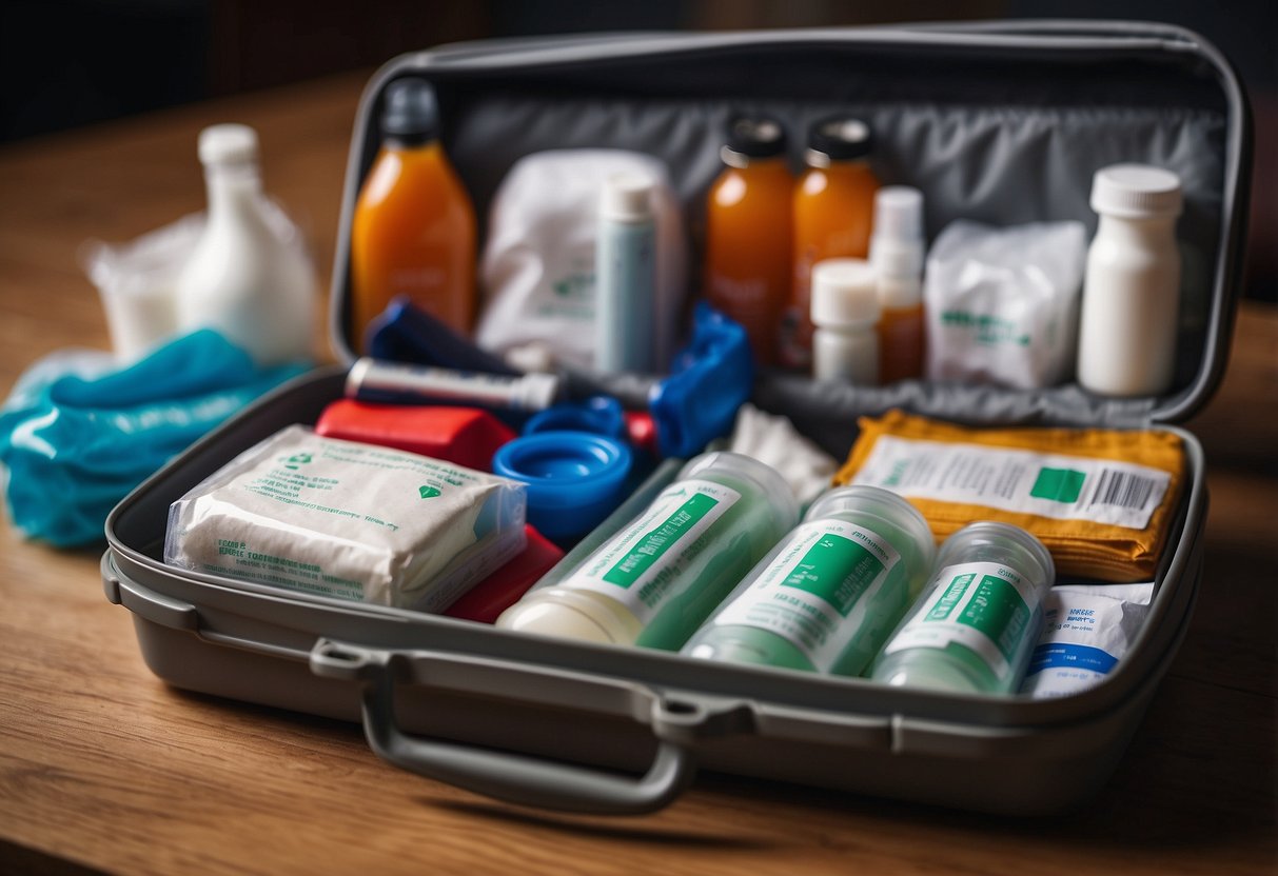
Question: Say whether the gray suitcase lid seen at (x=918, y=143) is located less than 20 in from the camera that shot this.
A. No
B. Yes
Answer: A

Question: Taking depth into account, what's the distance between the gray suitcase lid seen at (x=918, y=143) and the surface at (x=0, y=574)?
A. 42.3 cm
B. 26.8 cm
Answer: A

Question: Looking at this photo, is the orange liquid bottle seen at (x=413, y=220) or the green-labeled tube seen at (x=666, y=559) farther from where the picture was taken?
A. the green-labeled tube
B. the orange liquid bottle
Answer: B

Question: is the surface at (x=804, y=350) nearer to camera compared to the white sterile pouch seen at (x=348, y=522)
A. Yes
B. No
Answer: B

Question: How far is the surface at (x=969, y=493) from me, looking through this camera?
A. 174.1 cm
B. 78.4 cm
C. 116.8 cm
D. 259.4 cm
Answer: B

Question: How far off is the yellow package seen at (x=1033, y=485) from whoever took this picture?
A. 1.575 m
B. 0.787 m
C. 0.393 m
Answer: B

